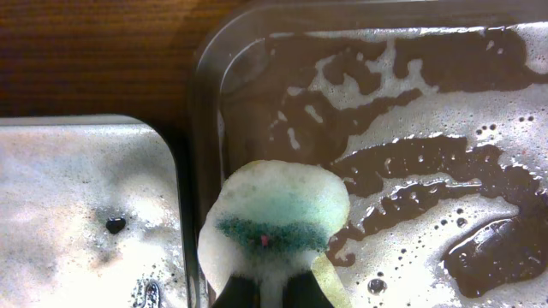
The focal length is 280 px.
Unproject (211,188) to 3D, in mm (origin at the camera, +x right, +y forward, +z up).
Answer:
(-35, 154, -19)

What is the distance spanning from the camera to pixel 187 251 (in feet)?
0.441

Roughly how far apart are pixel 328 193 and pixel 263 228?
0.95 inches

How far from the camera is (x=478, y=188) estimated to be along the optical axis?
15.4cm

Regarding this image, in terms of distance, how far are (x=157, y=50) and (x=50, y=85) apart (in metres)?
0.067

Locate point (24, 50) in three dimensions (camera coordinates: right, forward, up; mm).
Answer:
(-142, 156, 60)

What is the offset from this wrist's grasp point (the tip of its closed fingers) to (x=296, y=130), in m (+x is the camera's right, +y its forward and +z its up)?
(0.013, 0.059, 0.047)

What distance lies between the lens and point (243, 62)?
0.488ft

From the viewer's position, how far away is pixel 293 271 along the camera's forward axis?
0.069m

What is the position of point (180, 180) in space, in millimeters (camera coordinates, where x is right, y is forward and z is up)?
(-42, 125, -11)

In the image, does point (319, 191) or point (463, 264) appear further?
point (463, 264)

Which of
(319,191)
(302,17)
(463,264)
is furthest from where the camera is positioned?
(463,264)

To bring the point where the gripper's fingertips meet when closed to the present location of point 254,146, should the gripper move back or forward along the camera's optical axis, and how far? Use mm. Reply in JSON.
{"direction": "forward", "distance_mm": 62}

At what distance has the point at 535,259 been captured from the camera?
0.160 meters

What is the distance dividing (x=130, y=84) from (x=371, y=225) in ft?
0.525

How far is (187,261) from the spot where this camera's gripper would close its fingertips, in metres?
0.061

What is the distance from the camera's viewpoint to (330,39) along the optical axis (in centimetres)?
14.4

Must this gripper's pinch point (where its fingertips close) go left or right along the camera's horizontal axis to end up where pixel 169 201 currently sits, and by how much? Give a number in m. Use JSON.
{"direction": "left", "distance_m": 0.061}

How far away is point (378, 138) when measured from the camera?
152 millimetres

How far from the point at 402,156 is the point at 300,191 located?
0.090 metres

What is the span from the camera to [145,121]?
159 millimetres

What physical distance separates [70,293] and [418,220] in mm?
225

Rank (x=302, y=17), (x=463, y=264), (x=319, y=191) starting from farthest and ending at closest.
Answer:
(x=463, y=264) > (x=302, y=17) > (x=319, y=191)

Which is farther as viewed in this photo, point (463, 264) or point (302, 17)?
point (463, 264)

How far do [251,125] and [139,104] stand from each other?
66 millimetres

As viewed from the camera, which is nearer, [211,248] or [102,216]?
[211,248]

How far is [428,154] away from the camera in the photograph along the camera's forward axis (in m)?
0.152
